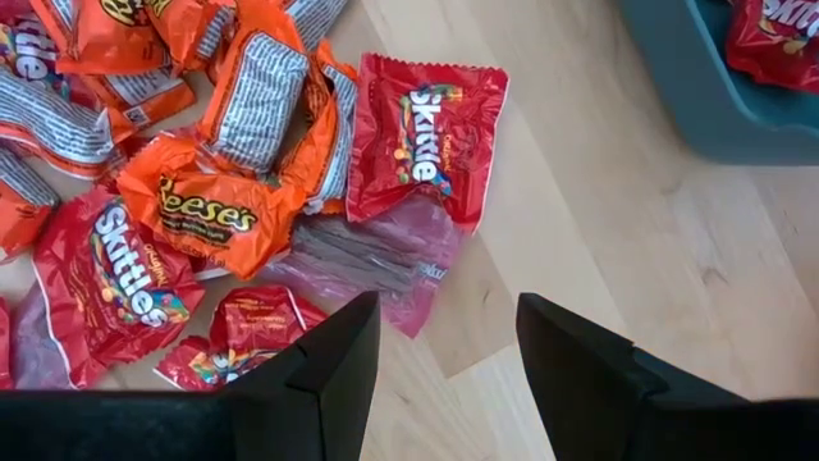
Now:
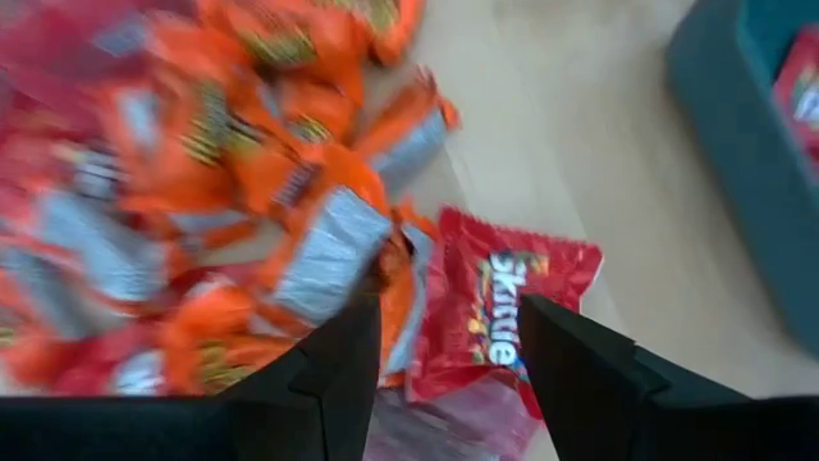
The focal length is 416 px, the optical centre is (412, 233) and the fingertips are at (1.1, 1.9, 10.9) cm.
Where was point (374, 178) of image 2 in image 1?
[288, 21]
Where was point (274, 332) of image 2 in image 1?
[220, 172]
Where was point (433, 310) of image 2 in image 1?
[363, 147]
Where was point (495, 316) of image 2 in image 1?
[417, 144]
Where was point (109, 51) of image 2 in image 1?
out of view
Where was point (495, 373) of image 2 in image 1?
[420, 188]
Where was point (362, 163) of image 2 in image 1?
[276, 8]
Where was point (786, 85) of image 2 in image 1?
out of view
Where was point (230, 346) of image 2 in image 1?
[179, 179]
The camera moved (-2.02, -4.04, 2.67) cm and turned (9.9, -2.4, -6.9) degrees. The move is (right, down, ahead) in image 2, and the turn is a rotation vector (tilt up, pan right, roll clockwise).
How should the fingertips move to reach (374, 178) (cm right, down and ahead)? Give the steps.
Same point in image 1: (288, 21)
Lens distortion: small
With the camera's turn undone = (288, 21) rotated by (-9.9, 2.4, 6.9) degrees = (335, 95)
Shift in y = 95 - 178 = -83 px
Pixels from centre = 95 - 233 = -138 px
Depth = (focal length × move down - pixels from centre × move ahead) / shift = (416 × (-4.04) - (-138) × 2.67) / (-83) = (-1680.64 - (-368.46)) / (-83) = -1312.18 / (-83) = 15.8 cm
Right of the camera = (x - centre x) × depth / focal length = (374 - 412) × 15.8 / 416 = -1.4 cm
Down from the camera = (y - centre y) × depth / focal length = (178 - 233) × 15.8 / 416 = -2.1 cm
From the fingertips = (right, down, depth) - fingertips = (-1.4, -2.1, 15.8) - (1.1, 1.9, 10.9) = (-2.5, -4.0, 4.9) cm
If I closed now, would that point be between the fingertips? no
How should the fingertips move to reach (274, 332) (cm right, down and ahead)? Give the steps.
Same point in image 1: (220, 172)
Lens distortion: small
With the camera's turn undone = (220, 172) rotated by (-9.9, 2.4, 6.9) degrees = (247, 224)
Shift in y = 224 - 332 = -108 px
Pixels from centre = 224 - 233 = -9 px
Depth = (focal length × move down - pixels from centre × move ahead) / shift = (416 × (-4.04) - (-9) × 2.67) / (-108) = (-1680.64 - (-24.03)) / (-108) = -1656.61 / (-108) = 15.3 cm
Right of the camera = (x - centre x) × depth / focal length = (274 - 412) × 15.3 / 416 = -5.1 cm
Down from the camera = (y - centre y) × depth / focal length = (332 - 233) × 15.3 / 416 = 3.6 cm
From the fingertips = (right, down, depth) - fingertips = (-5.1, 3.6, 15.3) - (1.1, 1.9, 10.9) = (-6.2, 1.7, 4.4) cm
If I closed now, would that point be between the fingertips? no
